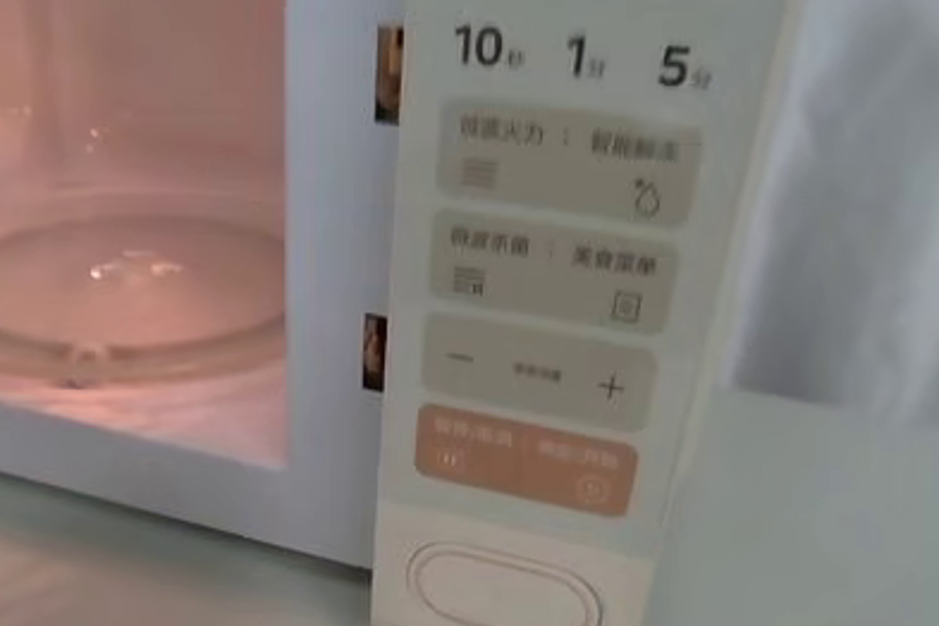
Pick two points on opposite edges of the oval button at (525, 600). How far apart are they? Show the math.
Real span: about 5.6 cm
Edges: (410, 571), (597, 618)
Span in pixels = sqrt((597 - 410)^2 + (618 - 571)^2) = 193 px
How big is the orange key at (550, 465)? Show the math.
Real span: about 5.9 cm
Edges: (416, 436), (633, 484)
Span in pixels = sqrt((633 - 416)^2 + (484 - 436)^2) = 222 px
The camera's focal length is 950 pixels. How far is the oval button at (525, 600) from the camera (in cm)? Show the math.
Depth = focal length * real span / span in pixels = 950 * 5.6 / 193 = 27.6 cm
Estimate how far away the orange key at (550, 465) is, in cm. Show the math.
Depth = focal length * real span / span in pixels = 950 * 5.9 / 222 = 25.2 cm
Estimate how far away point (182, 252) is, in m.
0.475
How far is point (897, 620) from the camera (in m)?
0.339
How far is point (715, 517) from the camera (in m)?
0.389
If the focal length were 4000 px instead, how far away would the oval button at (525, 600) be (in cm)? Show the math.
Depth = focal length * real span / span in pixels = 4000 * 5.6 / 193 = 116.1 cm
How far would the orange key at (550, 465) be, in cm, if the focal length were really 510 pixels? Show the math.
Depth = focal length * real span / span in pixels = 510 * 5.9 / 222 = 13.6 cm
